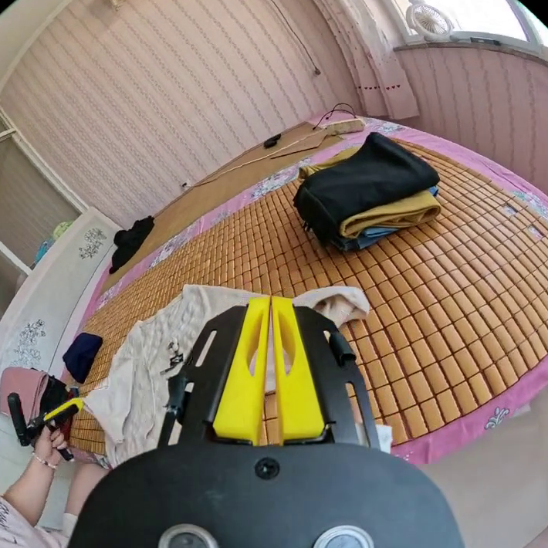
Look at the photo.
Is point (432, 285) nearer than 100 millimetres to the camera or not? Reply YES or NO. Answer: NO
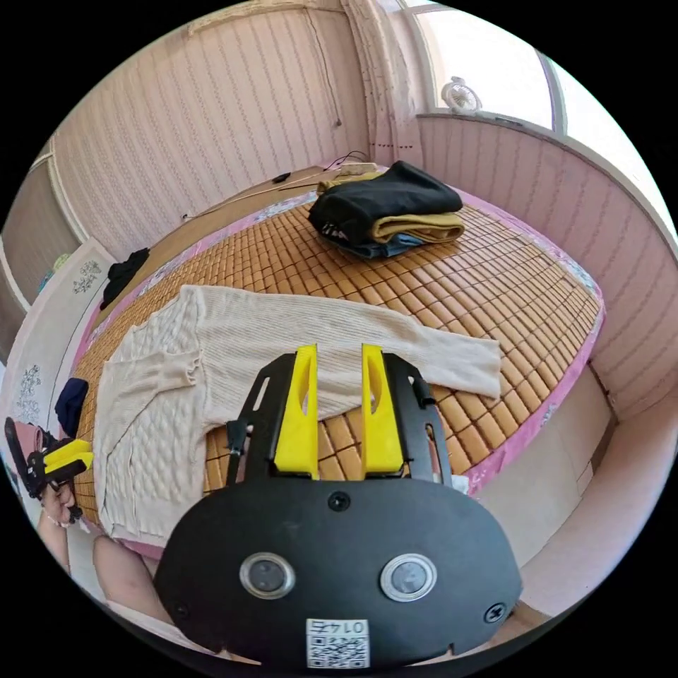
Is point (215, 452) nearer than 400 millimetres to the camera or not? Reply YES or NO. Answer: YES
